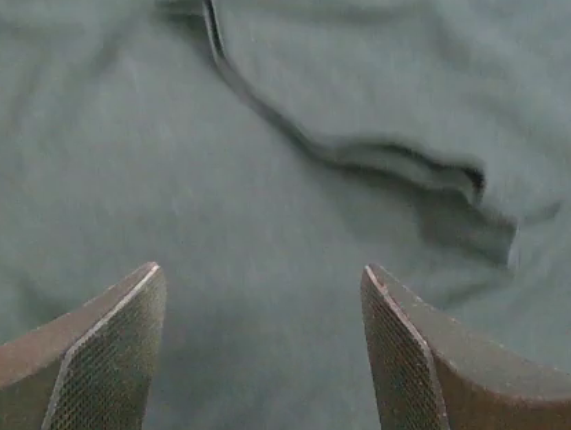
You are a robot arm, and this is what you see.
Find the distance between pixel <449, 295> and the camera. 23.2cm
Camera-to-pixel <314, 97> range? 24.1cm
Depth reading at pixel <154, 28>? 23.3cm
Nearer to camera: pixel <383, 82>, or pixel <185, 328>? pixel <185, 328>
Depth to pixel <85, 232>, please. 20.6cm
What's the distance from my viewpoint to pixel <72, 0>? 22.8cm
